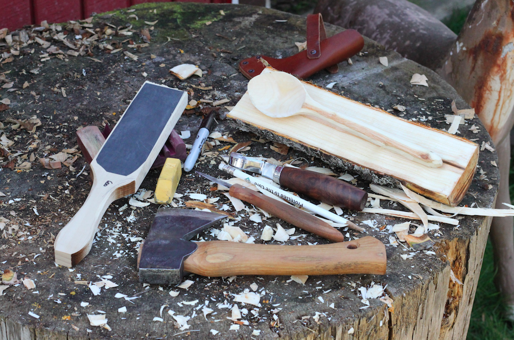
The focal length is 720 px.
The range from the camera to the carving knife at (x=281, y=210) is 74.0 cm.
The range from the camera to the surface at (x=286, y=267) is 67.3 cm.
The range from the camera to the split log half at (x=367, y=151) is 79.8 cm.
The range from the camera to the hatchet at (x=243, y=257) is 67.6 cm.
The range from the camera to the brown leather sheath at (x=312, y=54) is 95.9 cm.
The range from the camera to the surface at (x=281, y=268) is 67.4 cm.
